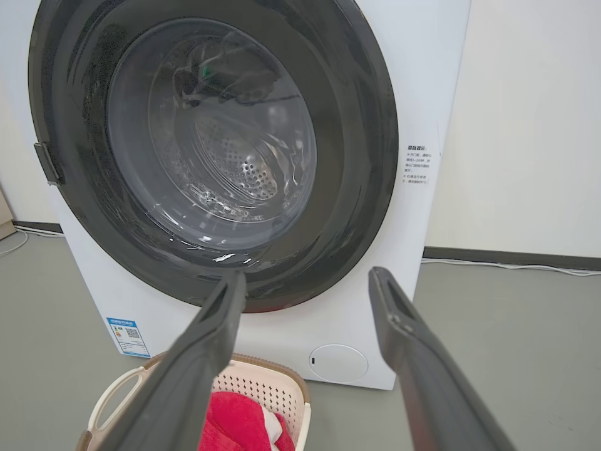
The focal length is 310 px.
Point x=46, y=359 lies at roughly 742mm from the camera.
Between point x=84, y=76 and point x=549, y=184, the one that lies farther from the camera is point x=549, y=184.
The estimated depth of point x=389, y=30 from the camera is 366mm.
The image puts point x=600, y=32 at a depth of 755mm.
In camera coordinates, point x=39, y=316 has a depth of 889mm.
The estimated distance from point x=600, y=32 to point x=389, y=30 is 799mm.
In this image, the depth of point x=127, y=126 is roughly 482mm.
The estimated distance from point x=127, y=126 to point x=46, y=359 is 674mm.
